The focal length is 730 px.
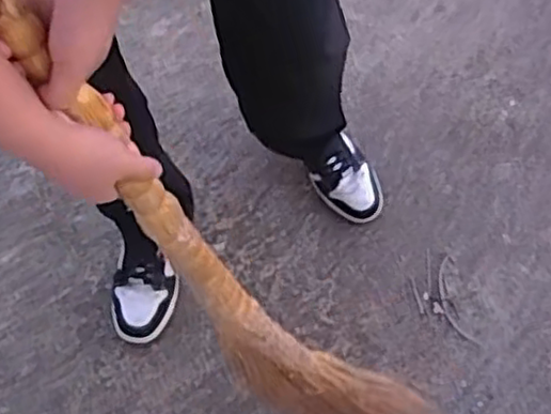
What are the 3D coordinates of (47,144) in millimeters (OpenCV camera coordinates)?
(-170, -46, 543)

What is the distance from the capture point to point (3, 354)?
1134 mm

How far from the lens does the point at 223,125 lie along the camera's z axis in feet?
4.402

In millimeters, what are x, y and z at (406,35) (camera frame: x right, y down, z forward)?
(263, -344, 1455)

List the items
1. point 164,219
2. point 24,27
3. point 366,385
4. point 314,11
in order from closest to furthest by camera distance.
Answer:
point 24,27
point 164,219
point 314,11
point 366,385

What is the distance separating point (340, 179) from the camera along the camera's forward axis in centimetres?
121.6

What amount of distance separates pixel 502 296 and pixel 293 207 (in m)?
0.379

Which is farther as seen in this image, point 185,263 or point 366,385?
point 366,385

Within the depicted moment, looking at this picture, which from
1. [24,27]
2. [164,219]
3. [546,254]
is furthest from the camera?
[546,254]

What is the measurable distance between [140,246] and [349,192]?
14.06 inches

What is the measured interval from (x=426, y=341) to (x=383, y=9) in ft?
2.288

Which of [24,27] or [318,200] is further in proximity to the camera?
[318,200]

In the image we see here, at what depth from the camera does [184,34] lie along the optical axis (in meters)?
1.436

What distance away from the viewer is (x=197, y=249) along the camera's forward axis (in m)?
0.731

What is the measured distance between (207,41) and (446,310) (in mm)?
722

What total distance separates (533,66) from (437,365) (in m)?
0.642

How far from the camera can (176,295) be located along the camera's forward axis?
115.1 cm

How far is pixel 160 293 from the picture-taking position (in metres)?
1.129

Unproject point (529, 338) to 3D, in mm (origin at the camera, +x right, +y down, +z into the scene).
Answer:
(404, 209, 1158)

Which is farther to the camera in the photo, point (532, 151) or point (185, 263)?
point (532, 151)

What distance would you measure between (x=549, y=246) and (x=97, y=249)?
76.4cm

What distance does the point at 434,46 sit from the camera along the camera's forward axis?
1.442 m

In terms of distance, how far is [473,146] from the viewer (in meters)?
1.315
